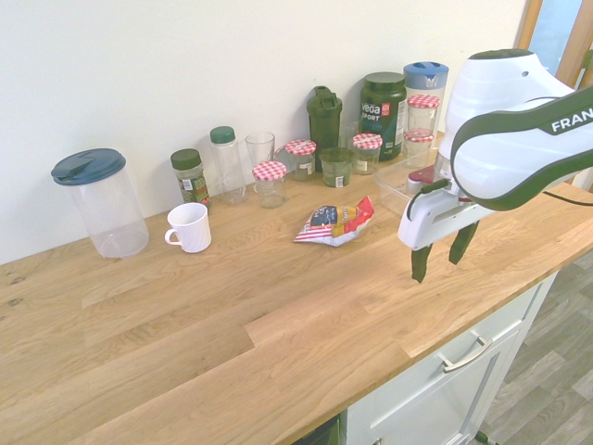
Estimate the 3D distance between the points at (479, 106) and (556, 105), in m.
0.132
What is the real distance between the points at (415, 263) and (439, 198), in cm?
13.8
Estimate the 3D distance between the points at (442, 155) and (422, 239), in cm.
12.0
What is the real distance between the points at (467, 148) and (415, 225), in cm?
15.7
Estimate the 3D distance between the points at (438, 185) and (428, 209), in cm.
3.6
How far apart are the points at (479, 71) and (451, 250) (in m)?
0.321
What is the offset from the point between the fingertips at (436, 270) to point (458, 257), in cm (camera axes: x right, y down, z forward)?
3.8, -2.2, 0.2
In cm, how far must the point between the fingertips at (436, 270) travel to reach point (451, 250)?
4.6
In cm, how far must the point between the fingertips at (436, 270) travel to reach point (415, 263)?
6.4
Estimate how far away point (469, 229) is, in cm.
59.6
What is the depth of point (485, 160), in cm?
35.2
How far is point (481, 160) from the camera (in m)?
0.355
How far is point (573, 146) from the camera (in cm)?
30.2
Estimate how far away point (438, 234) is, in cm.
53.6
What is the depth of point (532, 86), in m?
0.400
